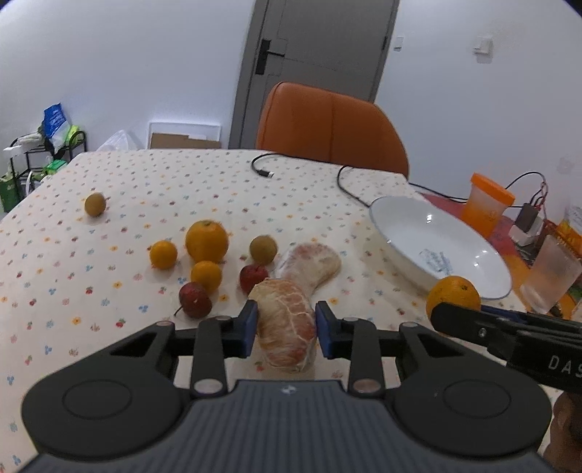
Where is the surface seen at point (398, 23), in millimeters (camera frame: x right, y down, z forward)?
(717, -1425, 1206)

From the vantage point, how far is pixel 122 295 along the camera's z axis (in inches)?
7.01

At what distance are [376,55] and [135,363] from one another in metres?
1.937

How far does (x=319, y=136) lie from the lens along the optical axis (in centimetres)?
64.7

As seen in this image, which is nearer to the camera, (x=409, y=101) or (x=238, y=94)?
(x=409, y=101)

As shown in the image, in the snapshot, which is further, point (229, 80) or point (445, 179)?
point (229, 80)

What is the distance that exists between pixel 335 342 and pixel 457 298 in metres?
0.101

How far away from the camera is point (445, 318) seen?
0.457ft

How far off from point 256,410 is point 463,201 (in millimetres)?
730

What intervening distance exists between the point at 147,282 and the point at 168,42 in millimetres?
1641

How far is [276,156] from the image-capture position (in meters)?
0.505

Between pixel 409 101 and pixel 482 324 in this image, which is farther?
pixel 409 101

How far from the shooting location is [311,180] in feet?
1.452

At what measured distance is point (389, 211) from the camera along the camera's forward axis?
0.340 metres

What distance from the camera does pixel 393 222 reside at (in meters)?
0.338

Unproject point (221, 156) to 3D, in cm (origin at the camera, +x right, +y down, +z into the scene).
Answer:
(-12.0, -15.5, 45.8)

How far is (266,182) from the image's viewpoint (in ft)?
1.309

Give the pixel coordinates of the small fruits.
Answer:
(204, 258)
